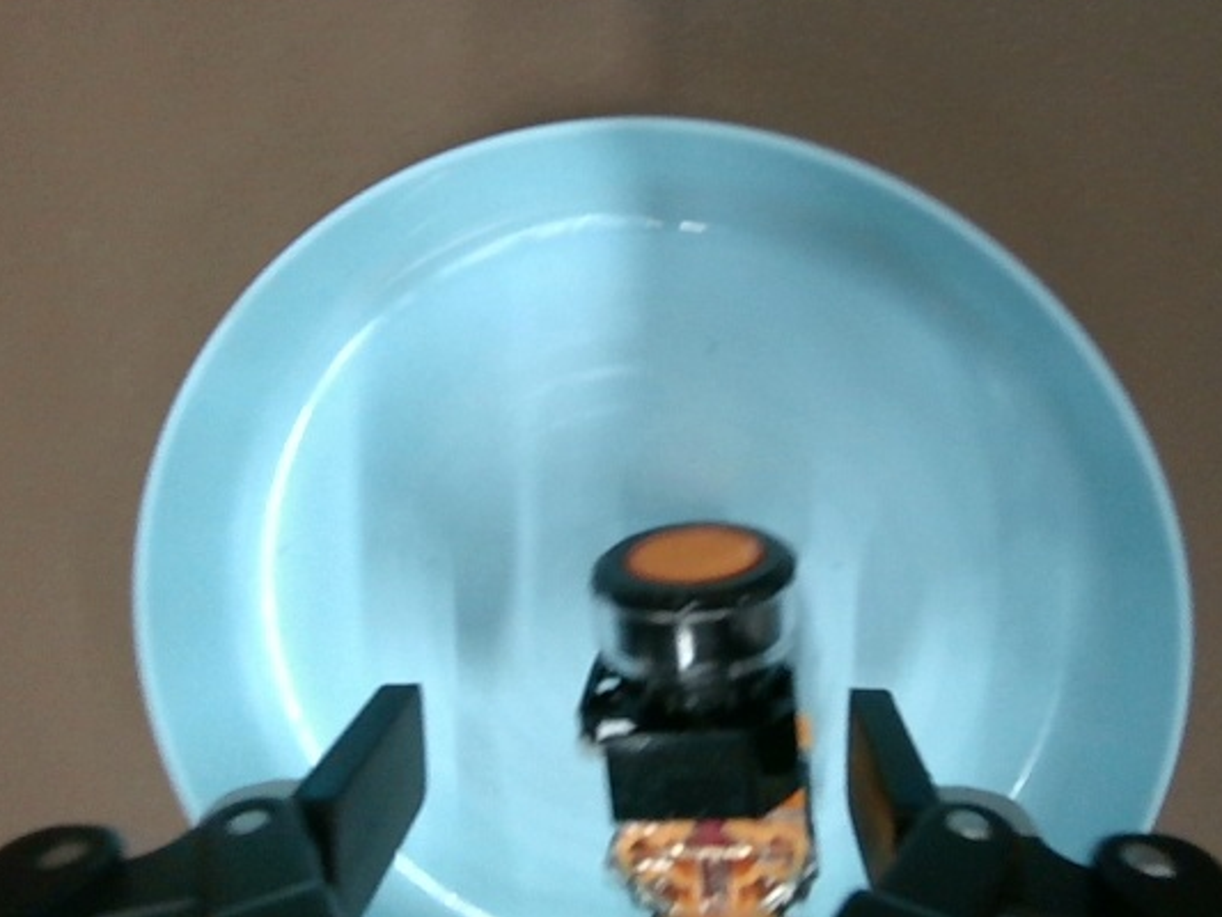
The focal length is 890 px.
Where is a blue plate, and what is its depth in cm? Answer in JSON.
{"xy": [578, 335], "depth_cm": 15.9}
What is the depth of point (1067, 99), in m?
0.150
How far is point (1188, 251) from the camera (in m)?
0.153
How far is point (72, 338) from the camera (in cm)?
17.4
